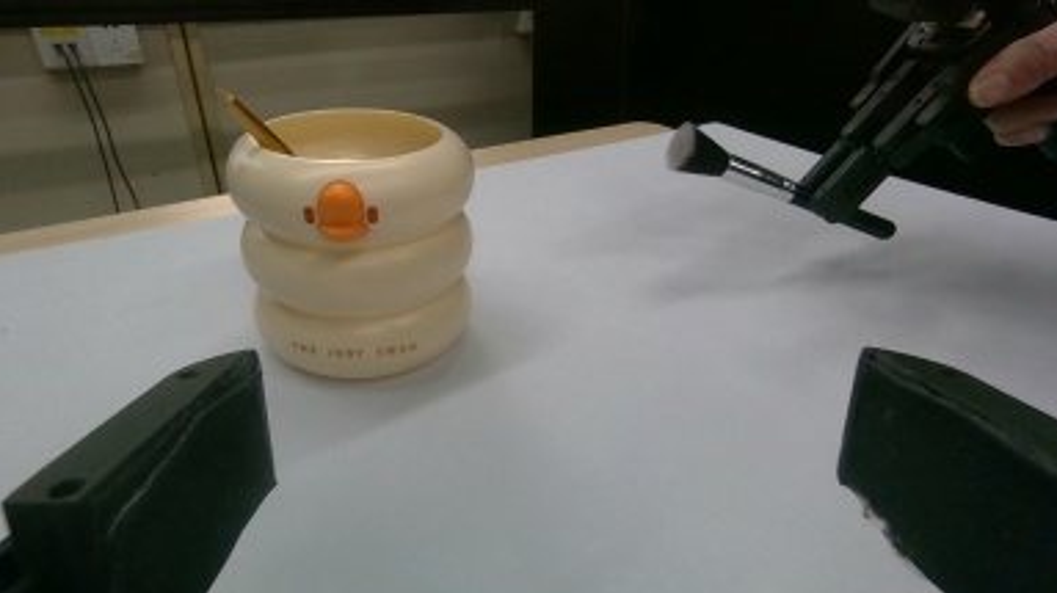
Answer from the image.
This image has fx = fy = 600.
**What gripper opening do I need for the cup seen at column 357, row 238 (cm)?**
9.6 cm or so.

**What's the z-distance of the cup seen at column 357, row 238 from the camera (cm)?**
Close to 22.2 cm.

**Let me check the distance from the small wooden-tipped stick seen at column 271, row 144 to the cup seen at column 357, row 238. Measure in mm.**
Roughly 53 mm in a straight line.

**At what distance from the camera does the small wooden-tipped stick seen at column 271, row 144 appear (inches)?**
I'd estimate 9.1 in.

